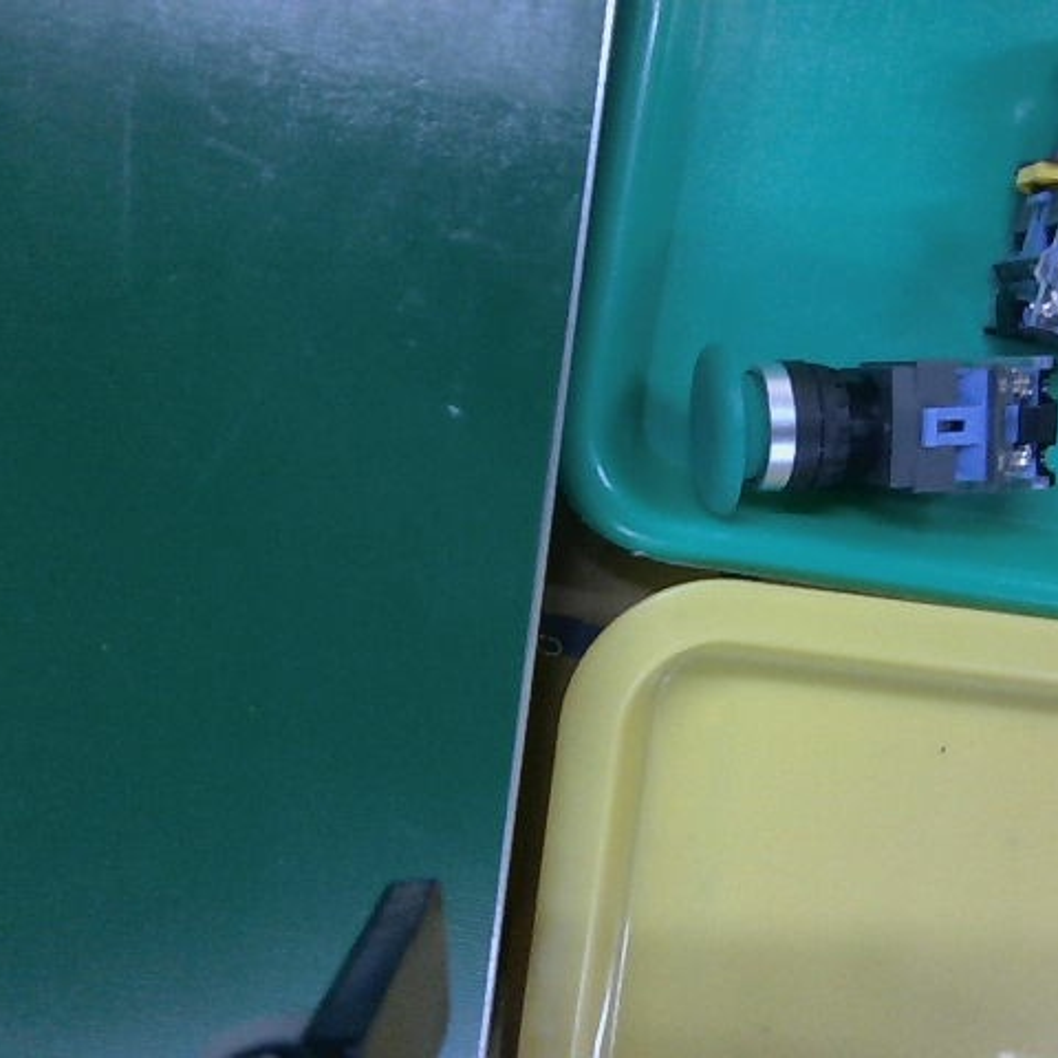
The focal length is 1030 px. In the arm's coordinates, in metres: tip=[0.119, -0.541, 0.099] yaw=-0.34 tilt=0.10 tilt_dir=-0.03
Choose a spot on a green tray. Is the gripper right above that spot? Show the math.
Green tray: pixel (805, 170)
Going straight down, the gripper lands at: (683, 725)
Error right in the image ≈ 0.032 m
Error up in the image ≈ 0.137 m
Image right, in the arm's axes = (cos(yaw), sin(yaw)) = (cos(-0.34), sin(-0.34)) = (0.943, -0.333)
Image up, in the arm's axes = (-sin(yaw), cos(yaw)) = (0.333, 0.943)
Move = error right · image right + error up · image up = 0.032 · (0.943, -0.333) + 0.137 · (0.333, 0.943) = (0.076, 0.119) m
Goal = tip + move = (0.119, -0.541) + (0.076, 0.119) = (0.195, -0.422) m
Length of the move = √(0.076² + 0.119²) = 0.141 m
Lined up (within 0.02 m)? 0.141 ≥ 0.02, so no
